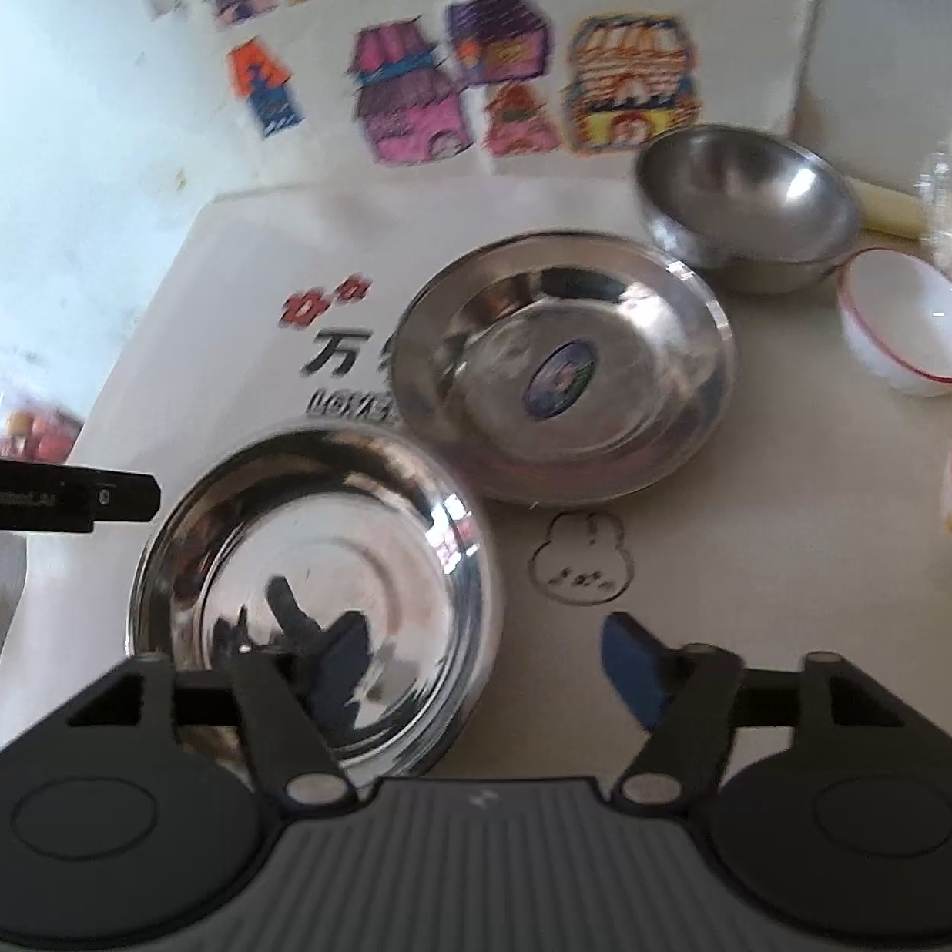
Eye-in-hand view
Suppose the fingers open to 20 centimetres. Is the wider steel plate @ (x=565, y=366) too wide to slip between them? no
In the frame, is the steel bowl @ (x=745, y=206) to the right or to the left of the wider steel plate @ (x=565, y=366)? right
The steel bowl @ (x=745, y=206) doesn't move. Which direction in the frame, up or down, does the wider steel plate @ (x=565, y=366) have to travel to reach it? up
